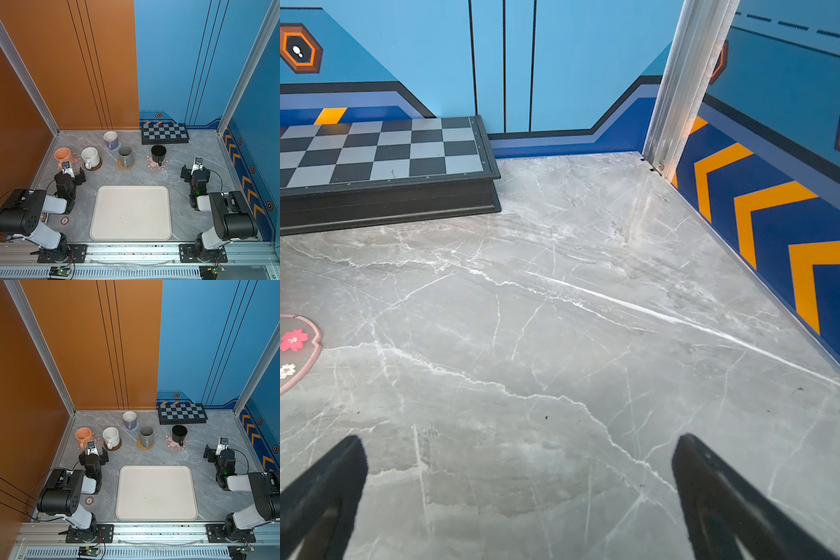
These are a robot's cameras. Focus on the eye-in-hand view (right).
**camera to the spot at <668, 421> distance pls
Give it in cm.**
Roughly 20.0 centimeters from the viewpoint.

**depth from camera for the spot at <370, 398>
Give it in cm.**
About 18.0 centimeters from the camera.

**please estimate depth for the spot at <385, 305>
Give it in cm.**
Roughly 22.6 centimeters from the viewpoint.

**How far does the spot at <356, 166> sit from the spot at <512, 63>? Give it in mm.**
It comes to 219 millimeters.

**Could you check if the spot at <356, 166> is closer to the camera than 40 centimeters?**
Yes

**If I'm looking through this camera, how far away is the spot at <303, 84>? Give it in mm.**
Roughly 319 millimeters from the viewpoint.

